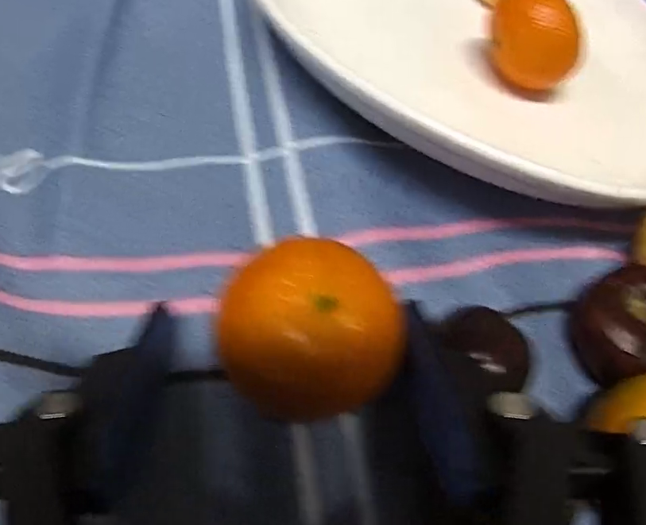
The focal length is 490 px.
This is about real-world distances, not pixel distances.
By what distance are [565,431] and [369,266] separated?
59 mm

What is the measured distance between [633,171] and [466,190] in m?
0.09

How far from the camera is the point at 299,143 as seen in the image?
16.3 cm

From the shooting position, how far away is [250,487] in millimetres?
110

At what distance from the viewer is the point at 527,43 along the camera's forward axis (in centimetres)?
16.7

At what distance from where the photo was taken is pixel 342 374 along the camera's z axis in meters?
0.10

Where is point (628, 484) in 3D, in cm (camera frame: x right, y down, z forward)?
(5.0, 3.8, 6.3)

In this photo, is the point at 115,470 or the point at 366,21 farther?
the point at 366,21

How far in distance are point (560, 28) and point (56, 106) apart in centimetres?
20.0

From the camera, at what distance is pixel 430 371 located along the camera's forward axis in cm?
9.9

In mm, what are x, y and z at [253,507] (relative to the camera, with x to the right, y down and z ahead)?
(-15, 60, 108)

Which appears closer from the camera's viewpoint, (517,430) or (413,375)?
(517,430)

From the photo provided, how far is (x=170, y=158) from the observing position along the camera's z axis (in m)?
0.15

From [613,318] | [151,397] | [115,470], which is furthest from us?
[613,318]

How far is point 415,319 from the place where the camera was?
11.6 cm

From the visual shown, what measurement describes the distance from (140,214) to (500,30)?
155mm

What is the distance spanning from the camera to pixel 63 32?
0.584ft

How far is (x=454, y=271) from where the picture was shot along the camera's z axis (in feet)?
0.48

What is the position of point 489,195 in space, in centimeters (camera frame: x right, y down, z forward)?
(5.9, -2.2, 16.5)

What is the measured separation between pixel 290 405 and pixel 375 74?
0.442ft

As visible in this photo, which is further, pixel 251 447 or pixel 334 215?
pixel 334 215

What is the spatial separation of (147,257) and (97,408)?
6.3 centimetres

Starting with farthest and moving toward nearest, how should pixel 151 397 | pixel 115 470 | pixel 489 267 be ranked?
pixel 489 267, pixel 151 397, pixel 115 470
